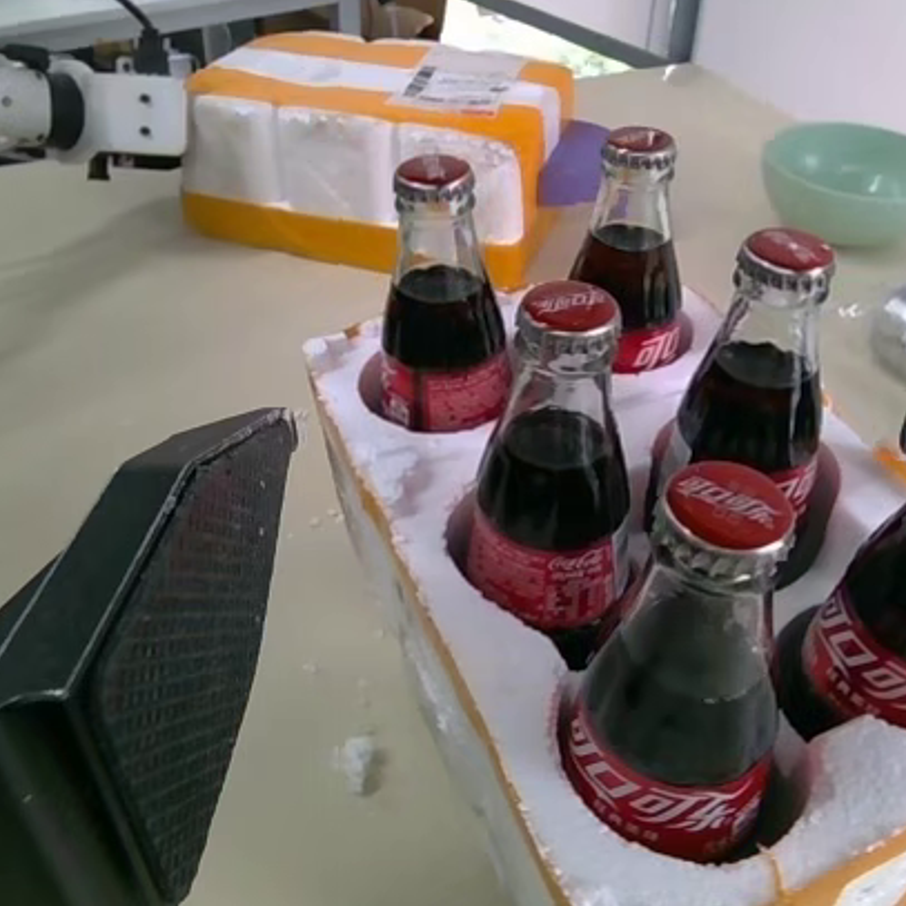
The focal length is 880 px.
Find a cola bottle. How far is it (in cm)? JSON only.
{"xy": [553, 484], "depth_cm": 24.7}
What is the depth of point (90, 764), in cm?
5.9
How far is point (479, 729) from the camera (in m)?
0.234
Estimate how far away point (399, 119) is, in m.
0.534
